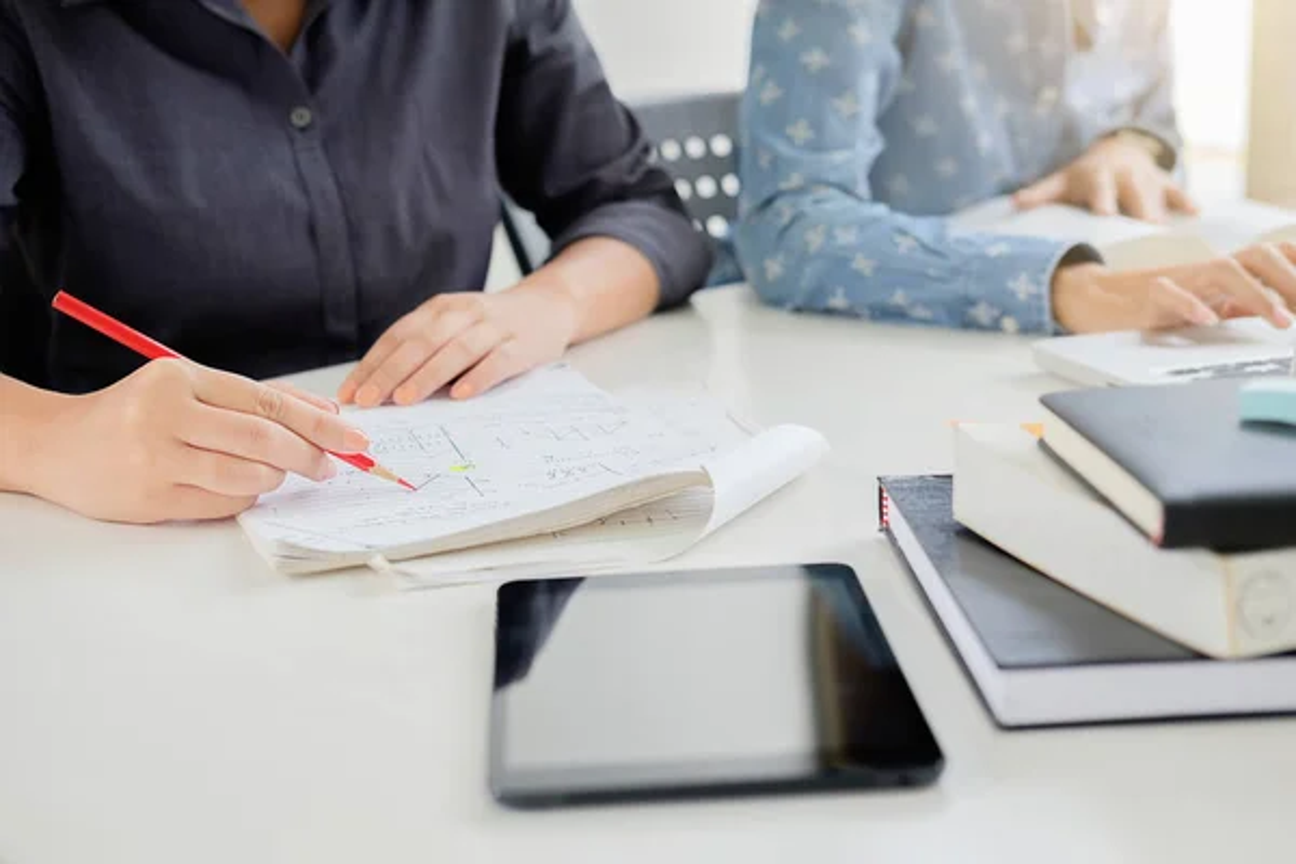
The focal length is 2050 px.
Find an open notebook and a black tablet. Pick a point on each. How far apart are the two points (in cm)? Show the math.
Open notebook: pixel (530, 482), depth ≈ 84.9 cm
Black tablet: pixel (698, 690), depth ≈ 68.3 cm
Offset in the image plane ≈ 9.2 cm
Depth offset = 84.9 - 68.3 = 16.6 cm
Distance = sqrt(offset in the image plane^2 + depth offset^2) = sqrt(9.2^2 + 16.6^2) = 19.0 cm
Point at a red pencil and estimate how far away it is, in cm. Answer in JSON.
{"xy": [167, 353], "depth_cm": 87.4}
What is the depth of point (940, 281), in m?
1.11
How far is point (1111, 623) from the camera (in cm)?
67.8
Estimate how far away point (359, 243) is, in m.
1.17
